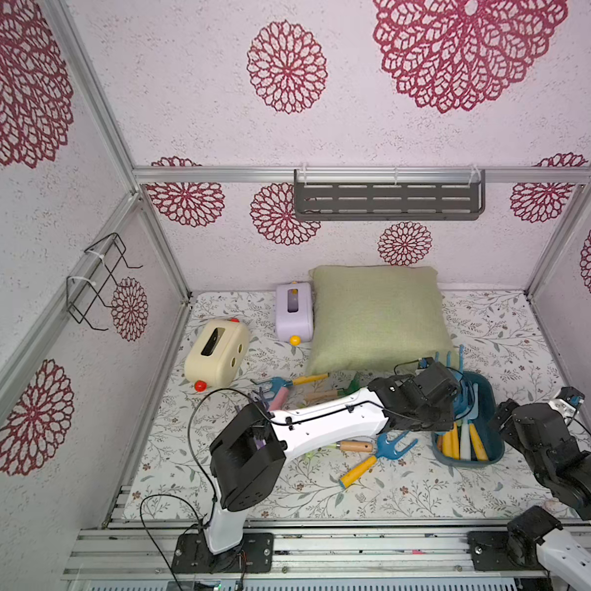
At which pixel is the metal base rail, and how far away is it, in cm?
(419, 555), 76.3 cm
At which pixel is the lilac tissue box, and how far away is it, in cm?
(294, 299), 108.5 cm
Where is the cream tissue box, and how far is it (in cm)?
(217, 355), 95.9 cm
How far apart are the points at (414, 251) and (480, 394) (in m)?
0.495
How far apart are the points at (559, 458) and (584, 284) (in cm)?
69.6
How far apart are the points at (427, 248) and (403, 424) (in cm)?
72.7
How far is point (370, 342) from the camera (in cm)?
96.0
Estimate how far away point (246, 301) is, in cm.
122.4
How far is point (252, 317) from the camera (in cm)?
117.8
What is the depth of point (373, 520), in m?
0.811
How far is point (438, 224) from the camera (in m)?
1.104
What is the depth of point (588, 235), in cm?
101.1
